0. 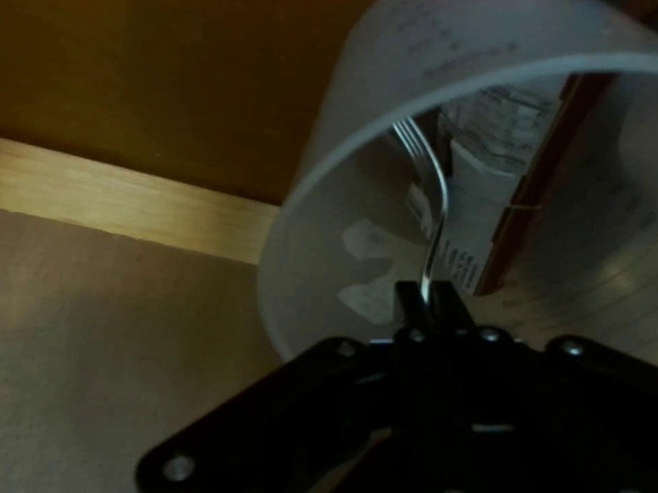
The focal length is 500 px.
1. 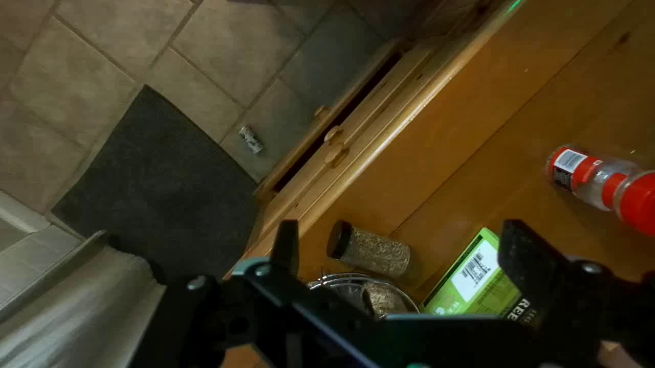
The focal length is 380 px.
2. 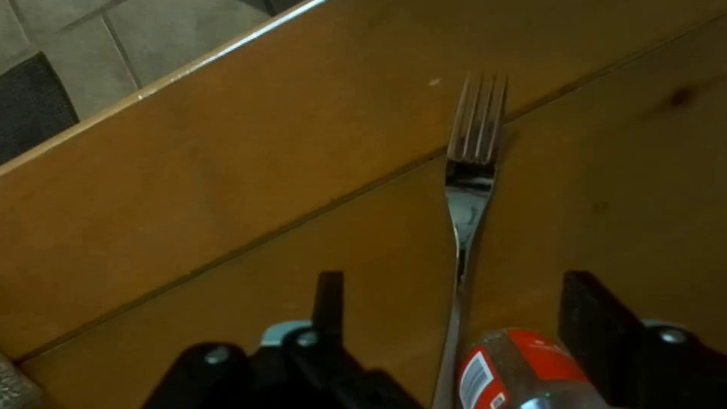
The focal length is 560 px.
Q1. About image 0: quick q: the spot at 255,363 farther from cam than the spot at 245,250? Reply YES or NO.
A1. NO

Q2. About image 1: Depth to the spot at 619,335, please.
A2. 11.6 cm

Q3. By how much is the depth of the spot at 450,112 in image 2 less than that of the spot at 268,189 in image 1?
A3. 98.8 cm

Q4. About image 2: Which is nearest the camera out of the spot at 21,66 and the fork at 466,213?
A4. The fork at 466,213

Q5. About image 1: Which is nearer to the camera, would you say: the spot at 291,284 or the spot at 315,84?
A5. The spot at 291,284

